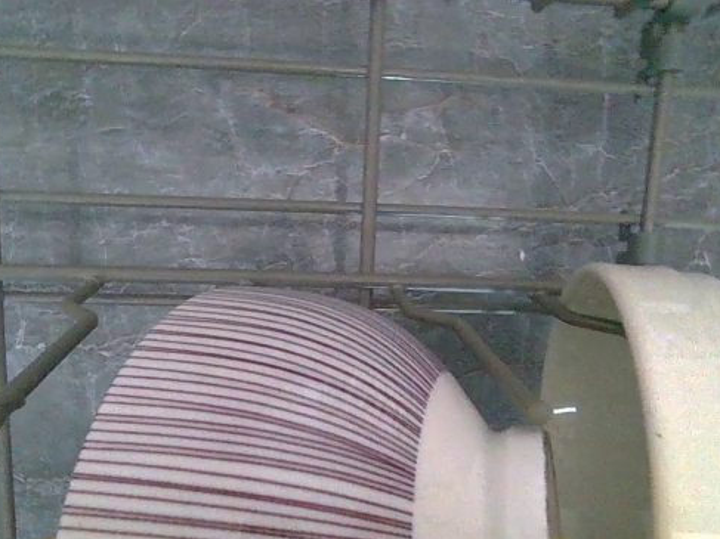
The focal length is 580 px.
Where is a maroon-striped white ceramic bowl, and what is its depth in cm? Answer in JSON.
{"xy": [300, 526], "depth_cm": 7.5}
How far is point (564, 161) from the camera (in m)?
0.212
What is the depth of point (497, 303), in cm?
21.7
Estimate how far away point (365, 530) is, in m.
0.077
